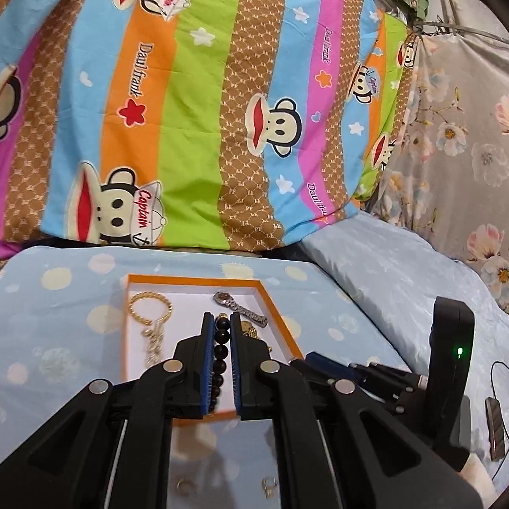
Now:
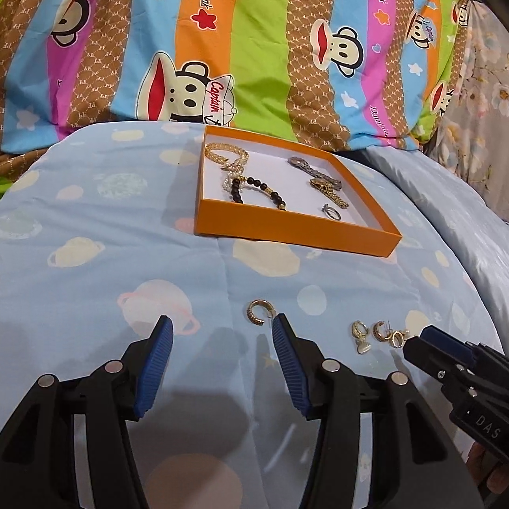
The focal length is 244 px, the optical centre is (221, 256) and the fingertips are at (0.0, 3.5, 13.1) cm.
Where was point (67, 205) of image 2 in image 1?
[18, 389]
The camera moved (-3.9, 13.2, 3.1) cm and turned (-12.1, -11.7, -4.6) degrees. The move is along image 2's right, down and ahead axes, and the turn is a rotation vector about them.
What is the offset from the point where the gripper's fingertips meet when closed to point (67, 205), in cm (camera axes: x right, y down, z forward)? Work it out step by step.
Match in image 1: (18, 389)
Lens distortion: too large to triangulate
Estimated depth ≈ 19.3 cm
Right of the camera ≈ -14.5 cm
Down from the camera ≈ -4.8 cm
From the fingertips = (right, down, depth) − fingertips = (-14.5, -4.8, 19.3) − (0.0, 3.5, 13.1) = (-14.5, -8.3, 6.2) cm
Between the fingers? no
